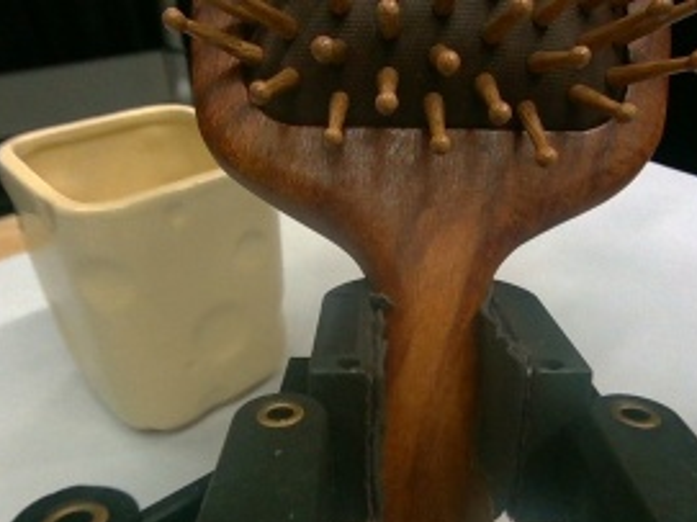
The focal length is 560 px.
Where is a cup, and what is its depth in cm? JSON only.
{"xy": [150, 237], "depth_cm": 18.3}
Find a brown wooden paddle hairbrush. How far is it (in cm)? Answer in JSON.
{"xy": [435, 122], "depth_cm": 8.0}
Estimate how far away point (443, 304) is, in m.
0.086
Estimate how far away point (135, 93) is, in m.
1.654
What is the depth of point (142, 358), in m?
0.208
